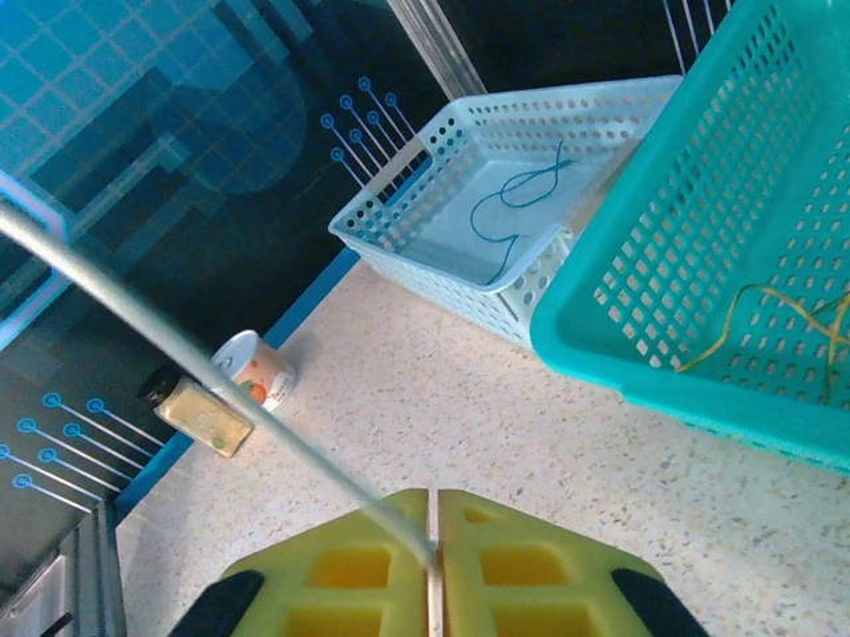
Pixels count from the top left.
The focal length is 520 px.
- Someone directly in front of the camera, looking back at it, wants to face the teal basket seen at x=731, y=198. Should they turn left or right?
- Left.
- Swinging the camera left or right: which one points it more at the teal basket seen at x=731, y=198?
- Right.
